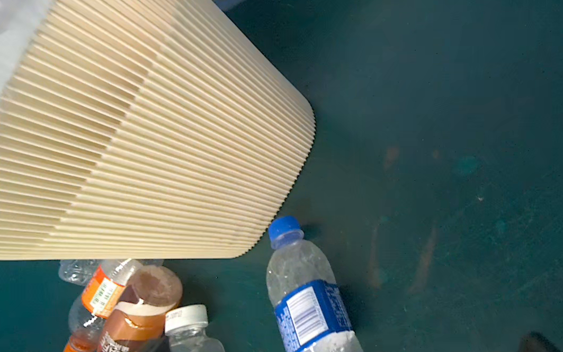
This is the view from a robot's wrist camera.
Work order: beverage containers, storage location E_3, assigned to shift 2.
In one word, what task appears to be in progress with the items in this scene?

Tidying.

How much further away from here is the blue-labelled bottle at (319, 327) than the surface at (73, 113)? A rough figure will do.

Depth difference is 7 cm.

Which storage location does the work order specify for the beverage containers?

The work order specifies storage location E_3.

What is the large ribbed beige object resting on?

The large ribbed beige object is resting on a dark green surface.

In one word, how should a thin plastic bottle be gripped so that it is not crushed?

Gently.

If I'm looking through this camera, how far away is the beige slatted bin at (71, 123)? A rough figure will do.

The depth is 21 cm.

